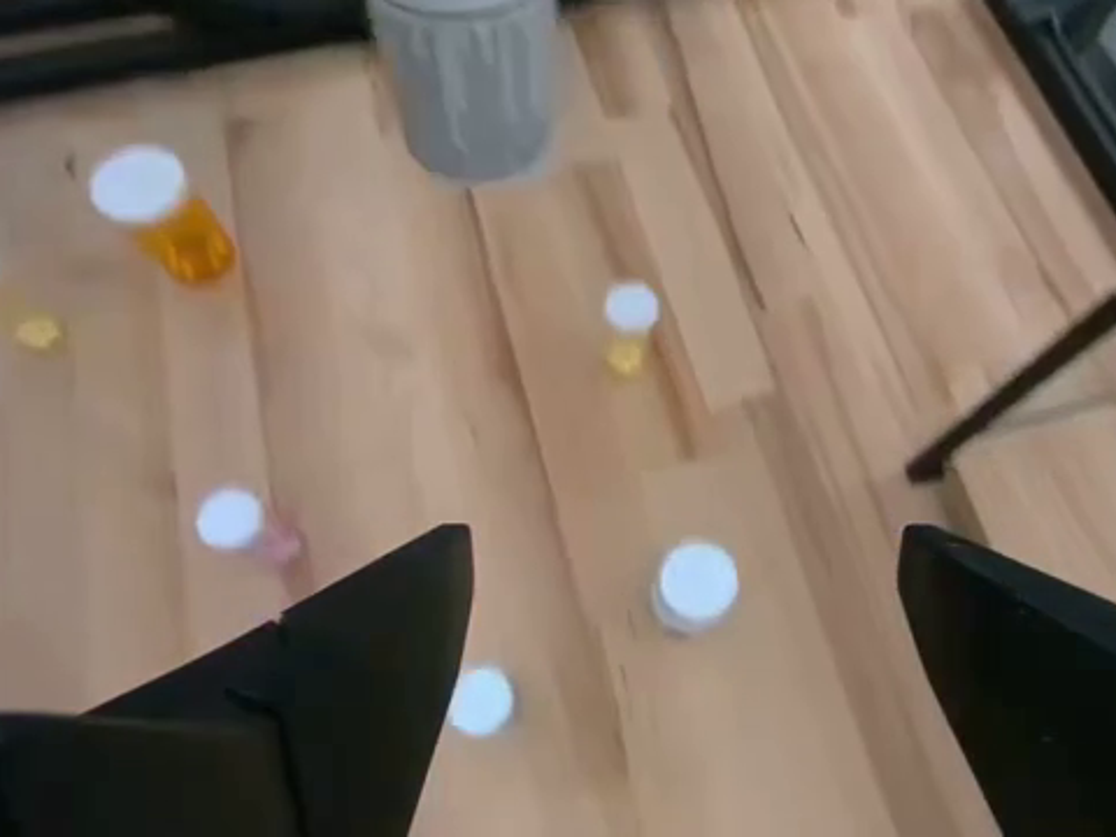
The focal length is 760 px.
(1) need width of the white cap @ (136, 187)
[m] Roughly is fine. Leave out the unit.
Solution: 0.05
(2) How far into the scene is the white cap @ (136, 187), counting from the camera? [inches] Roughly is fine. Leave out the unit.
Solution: 15
